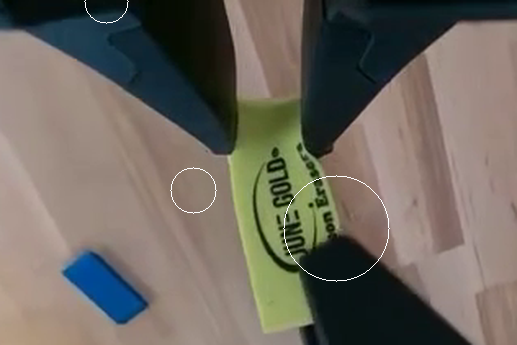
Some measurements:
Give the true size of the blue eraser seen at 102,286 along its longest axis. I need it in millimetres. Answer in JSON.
{"answer_mm": 50}

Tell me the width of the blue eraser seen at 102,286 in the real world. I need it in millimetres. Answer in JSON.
{"answer_mm": 24}

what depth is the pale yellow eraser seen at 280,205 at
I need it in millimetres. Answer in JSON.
{"answer_mm": 118}

